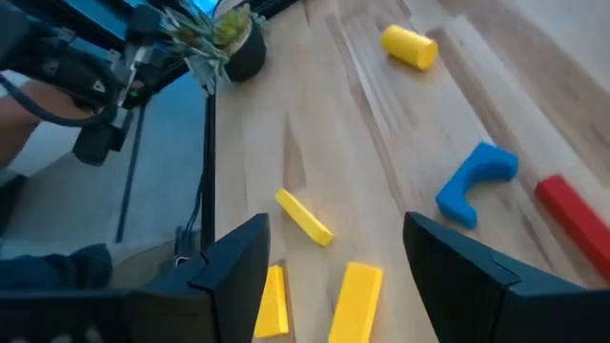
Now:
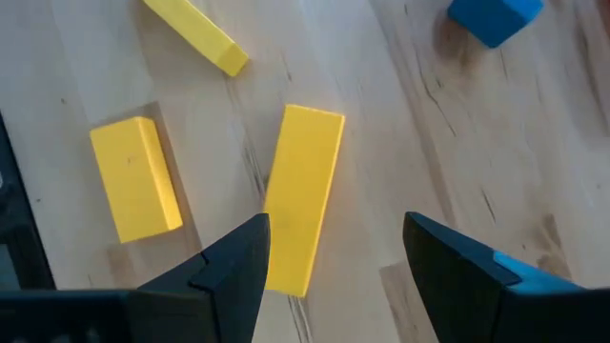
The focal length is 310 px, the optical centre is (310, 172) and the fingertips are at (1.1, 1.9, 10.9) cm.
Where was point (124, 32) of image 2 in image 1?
[276, 223]
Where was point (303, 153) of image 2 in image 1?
[356, 290]
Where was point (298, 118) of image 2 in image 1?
[355, 269]
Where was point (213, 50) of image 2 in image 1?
[313, 232]
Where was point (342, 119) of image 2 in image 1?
[380, 272]
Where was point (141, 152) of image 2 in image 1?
[274, 285]
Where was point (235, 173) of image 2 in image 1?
[320, 305]
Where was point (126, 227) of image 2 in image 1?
[259, 327]
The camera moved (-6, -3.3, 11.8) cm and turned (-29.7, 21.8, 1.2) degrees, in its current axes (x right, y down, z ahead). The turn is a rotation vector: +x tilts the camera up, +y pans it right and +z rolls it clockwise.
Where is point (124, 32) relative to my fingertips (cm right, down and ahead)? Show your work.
Same point in image 1: (276, 223)
Lens distortion: small, but the shift is too small to rely on once the turn is undone
Depth by eye ~ 16.7 cm
Right of the camera ~ -10.2 cm
Down from the camera ~ -7.6 cm
From the fingertips = (right, down, depth) - fingertips = (-10.2, -7.6, 16.7) - (1.1, 1.9, 10.9) = (-11.3, -9.5, 5.8) cm
Between the fingers? no
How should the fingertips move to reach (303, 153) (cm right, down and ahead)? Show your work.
Same point in image 1: (356, 290)
Lens distortion: small
Without the rotation = (356, 290) rotated by (29.7, -21.8, -1.2) degrees = (235, 123)
Parallax in x = 235 - 303 = -68 px
Pixels from centre = 235 - 310 = -75 px
Depth = (focal length * move right - pixels from centre * move ahead) / parallax = (310 * (-6) - (-75) * 11.8) / (-68) = (-1860 - (-885)) / (-68) = -975 / (-68) = 14.3 cm
Right of the camera = (x - centre x) * depth / focal length = (303 - 310) * 14.3 / 310 = -0.3 cm
Down from the camera = (y - centre y) * depth / focal length = (153 - 172) * 14.3 / 310 = -0.9 cm
From the fingertips = (right, down, depth) - fingertips = (-0.3, -0.9, 14.3) - (1.1, 1.9, 10.9) = (-1.4, -2.8, 3.4) cm
Between the fingers? no
